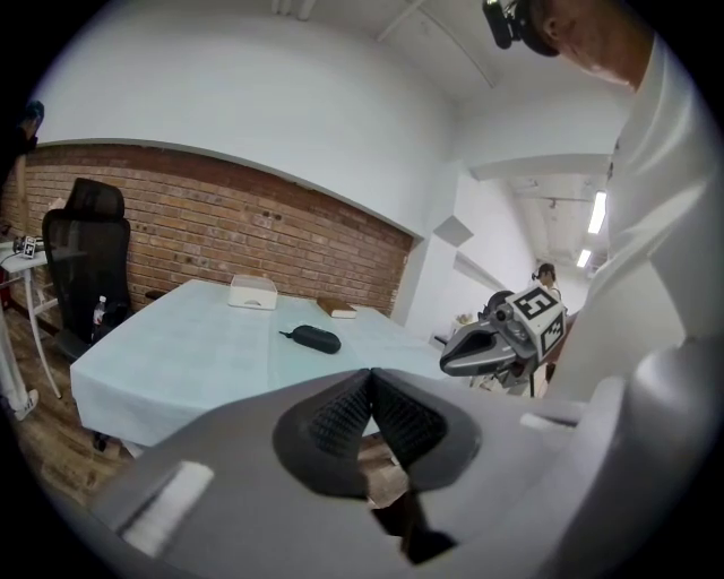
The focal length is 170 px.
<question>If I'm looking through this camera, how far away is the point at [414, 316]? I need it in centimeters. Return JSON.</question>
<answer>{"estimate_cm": 135.8}</answer>
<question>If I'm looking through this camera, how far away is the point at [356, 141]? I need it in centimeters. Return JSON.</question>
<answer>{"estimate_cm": 87.3}</answer>
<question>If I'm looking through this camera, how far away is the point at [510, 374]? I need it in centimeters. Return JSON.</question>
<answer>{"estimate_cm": 21.0}</answer>
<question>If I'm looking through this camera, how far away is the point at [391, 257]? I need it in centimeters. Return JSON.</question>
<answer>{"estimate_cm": 135.7}</answer>
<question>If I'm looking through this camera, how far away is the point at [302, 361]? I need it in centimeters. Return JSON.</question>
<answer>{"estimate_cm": 43.2}</answer>
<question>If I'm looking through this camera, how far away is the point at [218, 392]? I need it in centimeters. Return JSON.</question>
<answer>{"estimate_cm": 22.7}</answer>
